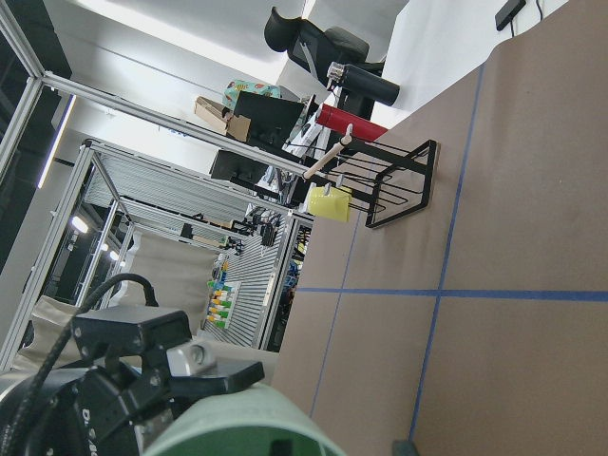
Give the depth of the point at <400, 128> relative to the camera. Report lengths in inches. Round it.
39 in

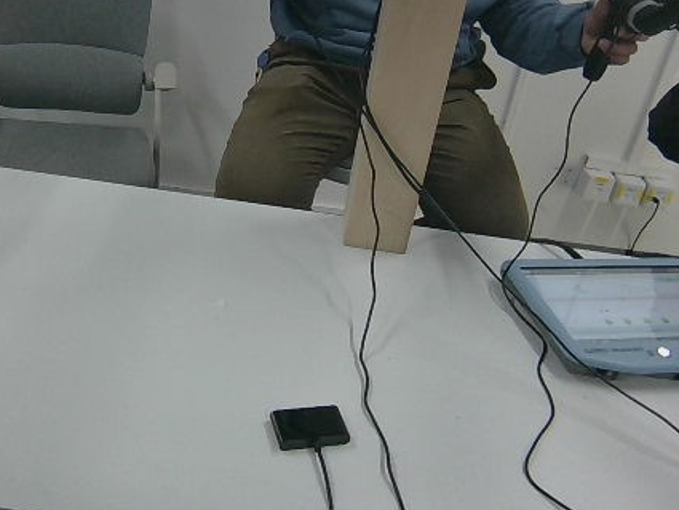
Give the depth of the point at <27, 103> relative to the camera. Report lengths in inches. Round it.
79 in

